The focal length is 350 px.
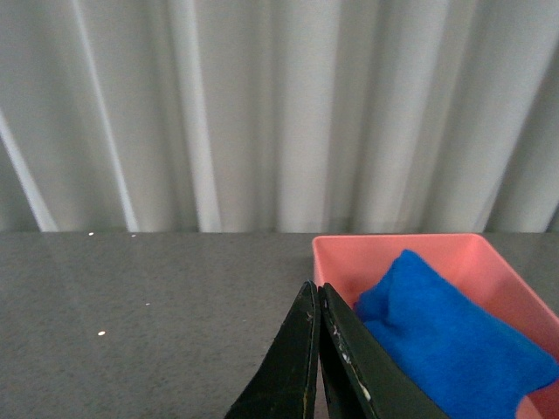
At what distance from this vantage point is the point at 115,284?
552mm

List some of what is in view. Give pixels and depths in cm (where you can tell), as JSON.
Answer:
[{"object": "towel", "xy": [445, 336], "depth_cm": 32.4}, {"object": "bin", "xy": [398, 247]}]

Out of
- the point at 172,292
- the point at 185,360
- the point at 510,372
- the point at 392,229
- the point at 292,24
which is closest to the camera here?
the point at 510,372

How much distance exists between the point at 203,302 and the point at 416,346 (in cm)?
30.6

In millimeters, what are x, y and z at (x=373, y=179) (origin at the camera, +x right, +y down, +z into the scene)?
(170, -63, 635)

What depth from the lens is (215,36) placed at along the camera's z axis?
0.485 m

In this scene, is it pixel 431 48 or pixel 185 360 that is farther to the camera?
pixel 431 48

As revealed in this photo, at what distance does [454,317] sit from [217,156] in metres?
0.420

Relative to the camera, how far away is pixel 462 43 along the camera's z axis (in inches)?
20.30

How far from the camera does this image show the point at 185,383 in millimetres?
409

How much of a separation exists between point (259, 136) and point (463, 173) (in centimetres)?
36.7

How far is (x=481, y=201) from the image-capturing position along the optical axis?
2.035 ft

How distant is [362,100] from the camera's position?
0.574 metres

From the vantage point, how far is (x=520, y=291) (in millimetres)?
414

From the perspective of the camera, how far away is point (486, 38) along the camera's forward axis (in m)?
0.511

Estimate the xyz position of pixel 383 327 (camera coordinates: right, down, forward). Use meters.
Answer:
(0.118, 0.131, 0.399)

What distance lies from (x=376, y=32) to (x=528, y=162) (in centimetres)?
37.3
